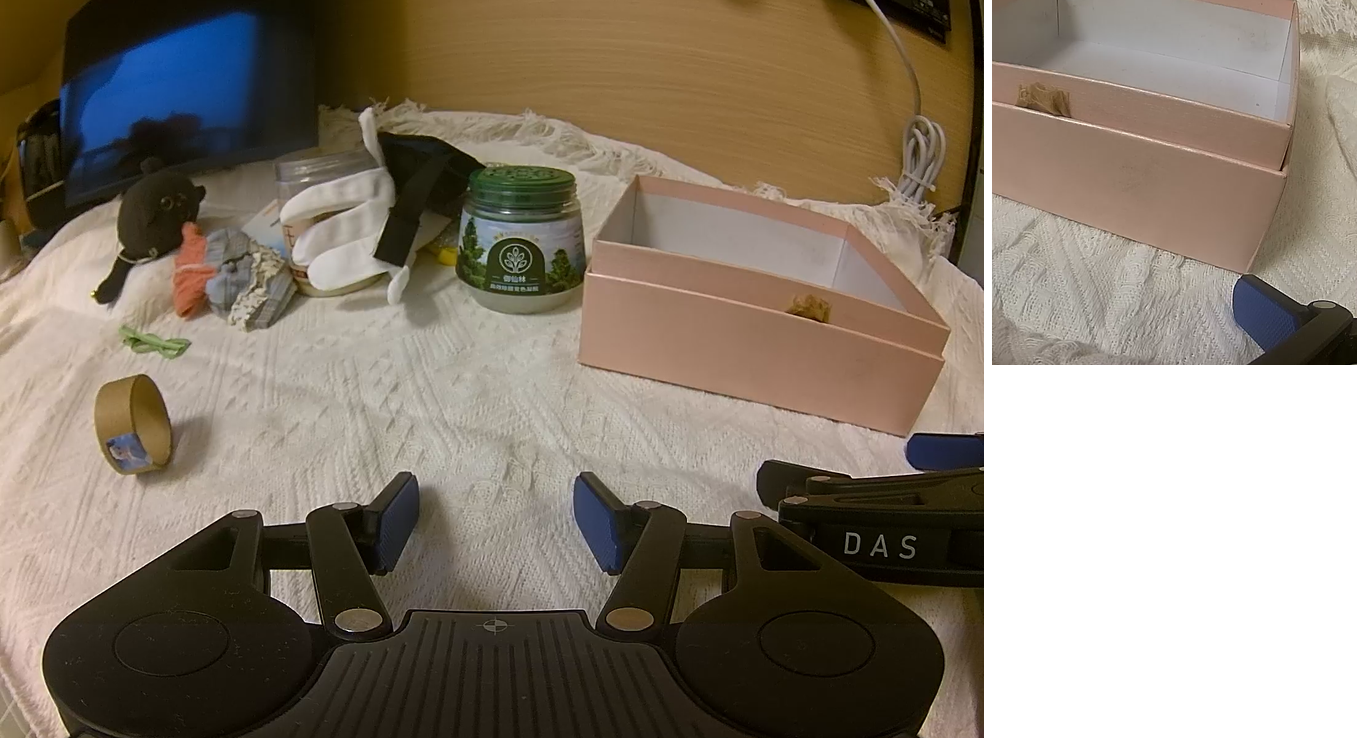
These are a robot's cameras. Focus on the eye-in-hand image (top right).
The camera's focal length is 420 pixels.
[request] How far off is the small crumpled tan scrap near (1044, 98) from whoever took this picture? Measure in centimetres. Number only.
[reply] 13.6
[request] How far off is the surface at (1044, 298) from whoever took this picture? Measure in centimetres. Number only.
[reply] 14.1
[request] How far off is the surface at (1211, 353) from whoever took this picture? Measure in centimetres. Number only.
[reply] 13.4
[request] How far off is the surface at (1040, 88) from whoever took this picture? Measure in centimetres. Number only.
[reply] 13.4
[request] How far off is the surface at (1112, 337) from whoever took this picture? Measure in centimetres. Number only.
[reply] 13.3
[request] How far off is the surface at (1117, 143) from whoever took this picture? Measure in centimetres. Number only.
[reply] 13.3
